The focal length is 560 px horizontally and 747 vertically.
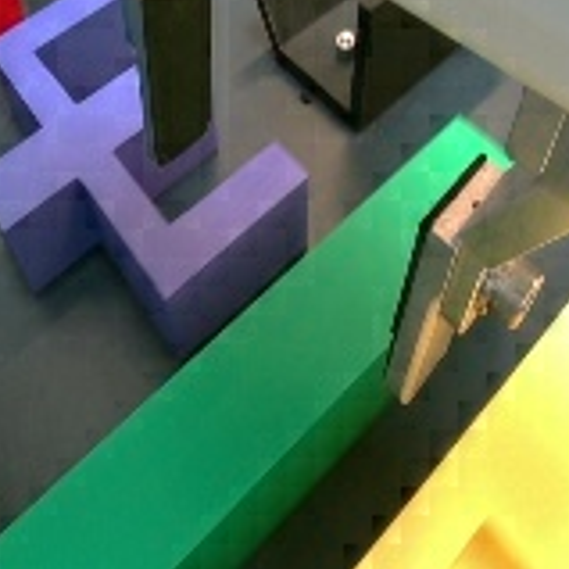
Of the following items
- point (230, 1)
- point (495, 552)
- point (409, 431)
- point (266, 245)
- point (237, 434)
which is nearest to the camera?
point (495, 552)

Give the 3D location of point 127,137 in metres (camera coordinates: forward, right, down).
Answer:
(0.230, -0.065, -0.045)

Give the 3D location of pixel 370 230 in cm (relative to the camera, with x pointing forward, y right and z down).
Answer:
(19.6, 2.9, -1.3)

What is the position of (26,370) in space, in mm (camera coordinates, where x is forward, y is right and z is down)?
(212, -101, 25)

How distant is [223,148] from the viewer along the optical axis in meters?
0.271

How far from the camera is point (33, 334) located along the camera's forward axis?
0.724 feet

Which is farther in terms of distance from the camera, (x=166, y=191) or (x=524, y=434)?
(x=166, y=191)

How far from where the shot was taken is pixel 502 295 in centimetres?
10.9

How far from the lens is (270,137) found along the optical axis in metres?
0.274

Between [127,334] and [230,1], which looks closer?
[127,334]

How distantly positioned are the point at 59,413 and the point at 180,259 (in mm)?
64

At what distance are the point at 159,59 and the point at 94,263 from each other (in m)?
0.122

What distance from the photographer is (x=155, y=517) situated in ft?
0.482

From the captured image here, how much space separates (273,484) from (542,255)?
14.2cm

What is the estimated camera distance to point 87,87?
0.953 feet

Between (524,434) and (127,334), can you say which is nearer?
(524,434)

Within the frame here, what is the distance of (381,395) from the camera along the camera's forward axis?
0.630 feet

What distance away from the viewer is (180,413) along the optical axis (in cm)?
16.2

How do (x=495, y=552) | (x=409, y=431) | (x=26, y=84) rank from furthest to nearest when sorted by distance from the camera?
(x=26, y=84)
(x=409, y=431)
(x=495, y=552)

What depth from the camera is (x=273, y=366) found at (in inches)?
6.68

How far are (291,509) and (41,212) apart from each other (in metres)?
0.129

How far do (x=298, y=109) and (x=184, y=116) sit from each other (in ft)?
0.469
